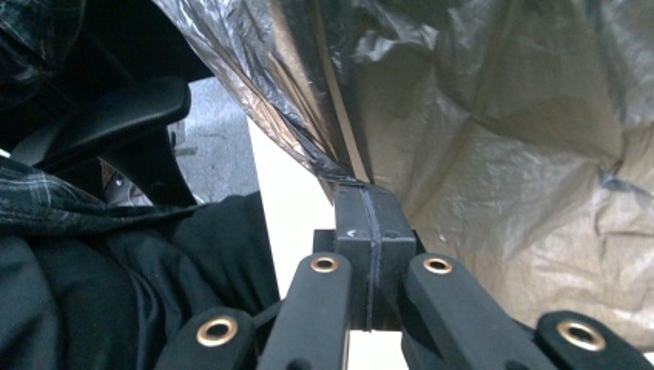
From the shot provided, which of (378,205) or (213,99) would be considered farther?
(213,99)

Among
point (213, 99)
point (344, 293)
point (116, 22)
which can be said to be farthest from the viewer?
point (213, 99)

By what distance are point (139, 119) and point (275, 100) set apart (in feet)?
1.058

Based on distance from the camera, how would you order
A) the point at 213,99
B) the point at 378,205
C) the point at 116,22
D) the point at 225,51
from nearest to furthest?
the point at 378,205
the point at 225,51
the point at 116,22
the point at 213,99

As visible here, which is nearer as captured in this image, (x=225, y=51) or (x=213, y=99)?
(x=225, y=51)

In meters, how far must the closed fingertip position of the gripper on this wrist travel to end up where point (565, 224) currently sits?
0.146

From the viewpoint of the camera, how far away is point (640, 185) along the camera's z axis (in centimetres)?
18.3

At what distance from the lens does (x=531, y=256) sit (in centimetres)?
18.6

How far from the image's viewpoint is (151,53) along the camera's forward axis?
47.49 inches

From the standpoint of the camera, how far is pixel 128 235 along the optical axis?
1.194 ft

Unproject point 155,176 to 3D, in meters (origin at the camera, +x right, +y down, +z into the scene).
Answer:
(-0.252, -0.012, 0.492)

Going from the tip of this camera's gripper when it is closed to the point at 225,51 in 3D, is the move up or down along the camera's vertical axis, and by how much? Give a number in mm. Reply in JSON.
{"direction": "up", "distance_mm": 63}

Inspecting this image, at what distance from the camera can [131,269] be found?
34.1cm

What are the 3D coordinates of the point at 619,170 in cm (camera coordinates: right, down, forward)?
(16.3, -0.8, 18.5)

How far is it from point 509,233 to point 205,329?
7.16 inches

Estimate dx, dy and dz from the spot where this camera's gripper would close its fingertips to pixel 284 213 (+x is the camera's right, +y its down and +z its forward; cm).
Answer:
(-4.3, 1.7, 15.9)

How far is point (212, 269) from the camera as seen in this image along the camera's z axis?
36.1 cm

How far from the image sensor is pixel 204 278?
354mm

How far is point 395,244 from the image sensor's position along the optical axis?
78 mm

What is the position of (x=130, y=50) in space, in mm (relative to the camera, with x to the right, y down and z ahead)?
(-696, -479, 1181)

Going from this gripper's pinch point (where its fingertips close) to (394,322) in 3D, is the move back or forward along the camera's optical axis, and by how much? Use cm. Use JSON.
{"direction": "back", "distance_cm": 3.0}

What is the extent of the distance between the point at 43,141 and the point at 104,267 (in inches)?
8.37

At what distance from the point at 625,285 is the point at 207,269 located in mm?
343

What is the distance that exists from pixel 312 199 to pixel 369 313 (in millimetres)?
192

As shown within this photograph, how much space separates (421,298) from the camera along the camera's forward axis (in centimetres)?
6.4

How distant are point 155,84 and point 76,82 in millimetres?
964
